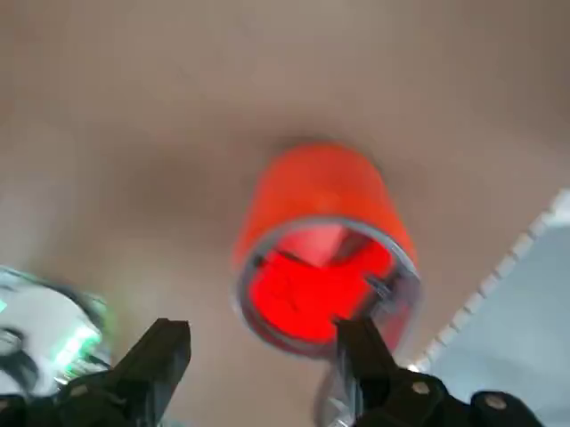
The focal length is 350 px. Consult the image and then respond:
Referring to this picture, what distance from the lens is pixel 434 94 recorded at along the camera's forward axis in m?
0.418

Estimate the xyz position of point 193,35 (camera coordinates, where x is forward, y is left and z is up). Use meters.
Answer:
(0.405, 0.111, 0.216)

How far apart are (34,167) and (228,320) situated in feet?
1.250

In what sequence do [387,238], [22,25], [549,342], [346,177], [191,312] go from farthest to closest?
[549,342] → [191,312] → [22,25] → [346,177] → [387,238]

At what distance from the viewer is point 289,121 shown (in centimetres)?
44.3

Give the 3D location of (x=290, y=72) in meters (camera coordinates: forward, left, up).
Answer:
(0.417, -0.004, 0.176)

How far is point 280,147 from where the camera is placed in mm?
459

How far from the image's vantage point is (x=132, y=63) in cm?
42.4

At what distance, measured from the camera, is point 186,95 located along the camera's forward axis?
43.7 cm

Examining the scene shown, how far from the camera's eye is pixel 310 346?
35.1 centimetres

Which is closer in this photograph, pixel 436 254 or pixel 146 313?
pixel 436 254

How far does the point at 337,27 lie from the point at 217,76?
15.3 centimetres

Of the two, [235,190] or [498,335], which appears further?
[498,335]

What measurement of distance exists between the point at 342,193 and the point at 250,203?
8.57 inches

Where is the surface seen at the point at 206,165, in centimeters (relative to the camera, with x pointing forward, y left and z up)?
(47.6, 11.3, 7.2)

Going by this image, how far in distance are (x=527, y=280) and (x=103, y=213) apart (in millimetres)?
1608

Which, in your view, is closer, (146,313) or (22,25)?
(22,25)

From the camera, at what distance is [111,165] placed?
0.486 meters

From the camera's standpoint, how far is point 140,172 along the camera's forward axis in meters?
0.488

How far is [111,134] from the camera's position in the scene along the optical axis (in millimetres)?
466

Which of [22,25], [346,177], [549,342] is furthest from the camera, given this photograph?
[549,342]

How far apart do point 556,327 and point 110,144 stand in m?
1.898

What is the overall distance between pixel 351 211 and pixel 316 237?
20.6cm
